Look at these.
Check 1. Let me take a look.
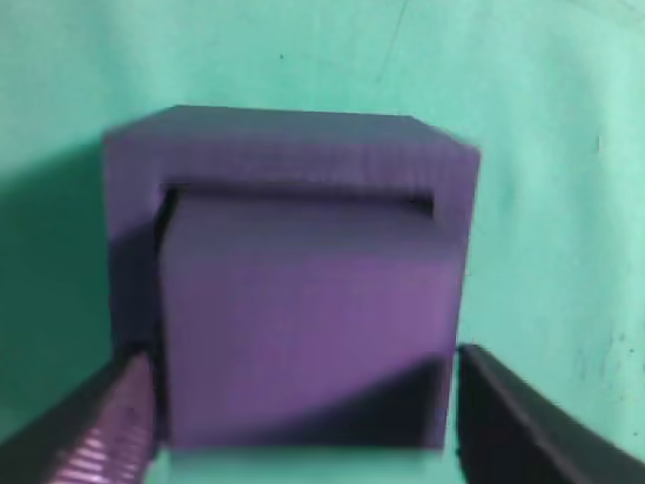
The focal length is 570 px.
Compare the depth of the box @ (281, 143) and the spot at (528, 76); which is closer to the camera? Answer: box @ (281, 143)
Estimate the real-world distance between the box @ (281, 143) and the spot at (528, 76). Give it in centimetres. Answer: 11.8
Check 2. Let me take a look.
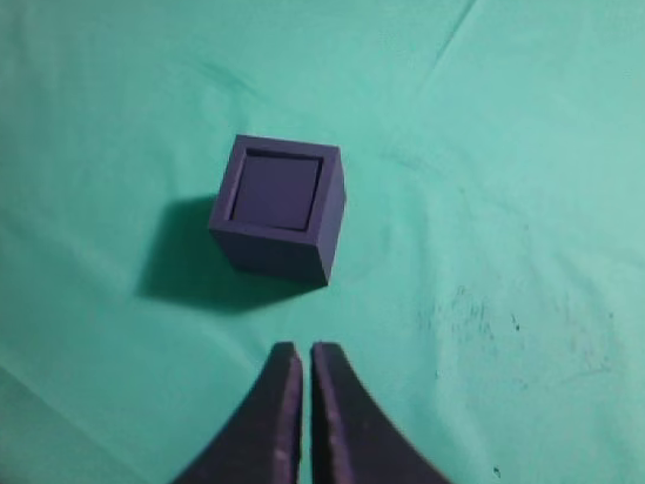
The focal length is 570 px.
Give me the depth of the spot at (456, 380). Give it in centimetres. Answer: 42.4
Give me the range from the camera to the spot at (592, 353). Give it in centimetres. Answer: 42.3
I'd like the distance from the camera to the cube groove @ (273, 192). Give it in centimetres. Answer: 40.9
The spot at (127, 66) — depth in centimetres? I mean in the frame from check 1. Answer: 19.8
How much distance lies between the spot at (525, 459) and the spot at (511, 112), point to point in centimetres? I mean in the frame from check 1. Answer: 14.9
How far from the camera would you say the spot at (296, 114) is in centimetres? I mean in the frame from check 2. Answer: 53.2
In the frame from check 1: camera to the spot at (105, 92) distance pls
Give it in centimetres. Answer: 19.9
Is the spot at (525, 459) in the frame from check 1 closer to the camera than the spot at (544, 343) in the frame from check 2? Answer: Yes.
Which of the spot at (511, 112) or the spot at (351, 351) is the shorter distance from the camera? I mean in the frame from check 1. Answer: spot at (351, 351)
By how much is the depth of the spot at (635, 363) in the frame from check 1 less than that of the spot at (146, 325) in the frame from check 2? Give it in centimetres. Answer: 23.4
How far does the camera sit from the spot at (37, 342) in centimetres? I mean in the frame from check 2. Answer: 47.1
